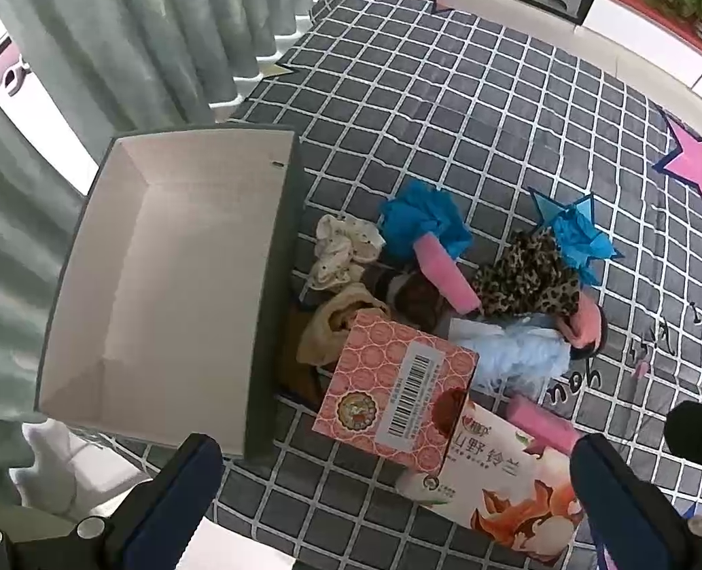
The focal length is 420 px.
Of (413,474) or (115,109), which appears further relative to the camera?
(115,109)

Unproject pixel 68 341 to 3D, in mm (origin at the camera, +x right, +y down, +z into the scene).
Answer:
(-289, 50, 350)

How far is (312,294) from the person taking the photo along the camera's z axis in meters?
0.427

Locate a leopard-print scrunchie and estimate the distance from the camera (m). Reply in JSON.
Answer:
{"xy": [532, 277], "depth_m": 0.392}

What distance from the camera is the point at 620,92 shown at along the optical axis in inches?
20.66

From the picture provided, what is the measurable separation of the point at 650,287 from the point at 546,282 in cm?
17.8

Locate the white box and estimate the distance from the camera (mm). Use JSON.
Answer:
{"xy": [168, 291], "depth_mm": 432}

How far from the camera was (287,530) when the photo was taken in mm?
341

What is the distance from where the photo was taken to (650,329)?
405 mm

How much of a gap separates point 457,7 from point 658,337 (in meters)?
1.552

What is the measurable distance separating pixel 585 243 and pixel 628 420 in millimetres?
212

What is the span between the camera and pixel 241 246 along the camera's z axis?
0.446 meters

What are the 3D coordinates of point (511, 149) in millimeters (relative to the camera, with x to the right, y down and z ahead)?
(202, -178, 491)

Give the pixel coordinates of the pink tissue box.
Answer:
[403, 386]

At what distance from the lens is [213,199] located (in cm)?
46.5

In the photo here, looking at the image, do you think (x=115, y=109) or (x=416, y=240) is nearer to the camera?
(x=416, y=240)

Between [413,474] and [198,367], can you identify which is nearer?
[413,474]

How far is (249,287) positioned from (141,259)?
0.144m

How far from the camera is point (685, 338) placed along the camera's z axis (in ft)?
1.309

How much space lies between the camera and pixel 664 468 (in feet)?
1.144
